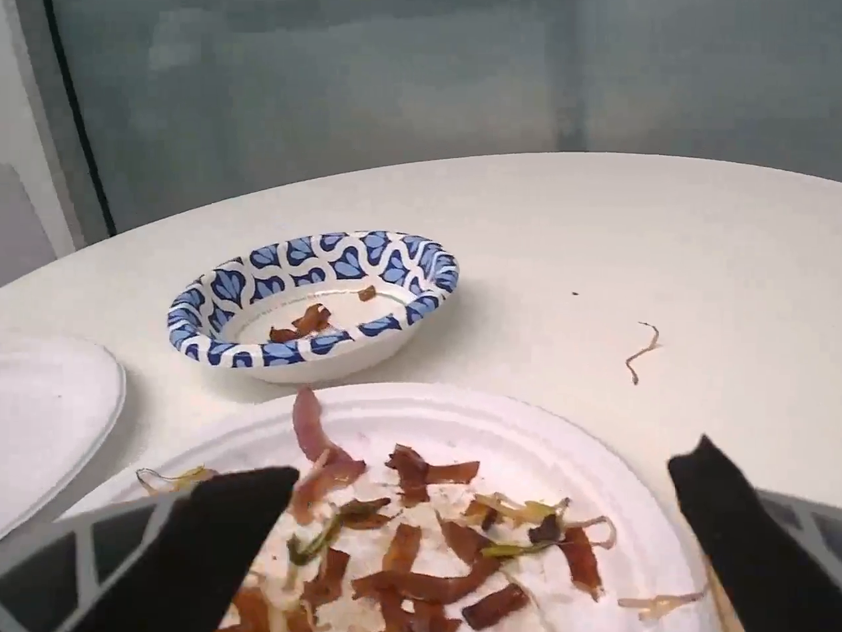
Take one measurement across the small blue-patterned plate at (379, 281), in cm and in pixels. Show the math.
True size ≈ 16.8 cm
Opposite edges: (168, 332), (457, 284)
Apparent size = sqrt((457 - 168)^2 + (332 - 284)^2) = 293 px
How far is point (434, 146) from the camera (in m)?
0.973
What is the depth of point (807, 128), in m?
0.781
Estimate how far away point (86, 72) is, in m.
1.102
